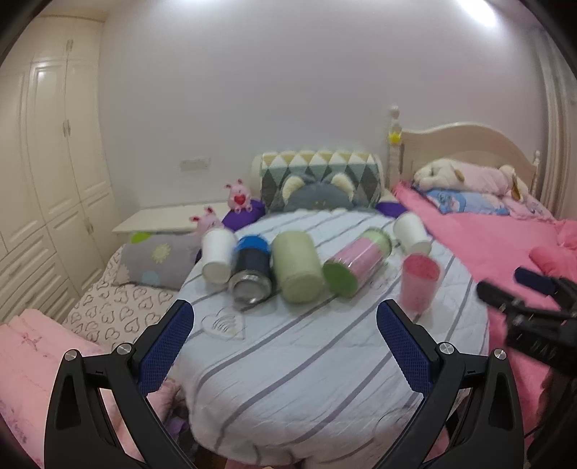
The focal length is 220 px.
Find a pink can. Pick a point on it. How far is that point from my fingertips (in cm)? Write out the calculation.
Where the fingertips would meet: at (283, 294), depth ≈ 13.1 cm
Pink can: at (347, 271), depth ≈ 29.7 cm
Ahead = object depth − fingertip depth = 29.7 − 13.1 = 16.6 cm
Right of the fingertips ≈ 8.9 cm
Down from the fingertips ≈ 1.3 cm
Straight-line distance = √(ahead² + right² + down²) = √(16.6² + 8.9² + 1.3²) = 18.9 cm
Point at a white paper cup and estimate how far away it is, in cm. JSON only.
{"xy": [409, 230], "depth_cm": 38.5}
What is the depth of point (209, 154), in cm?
132.9
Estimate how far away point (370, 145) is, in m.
1.197
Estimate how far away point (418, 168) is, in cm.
117.3
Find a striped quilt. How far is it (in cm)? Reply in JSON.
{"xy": [281, 383], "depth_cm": 20.3}
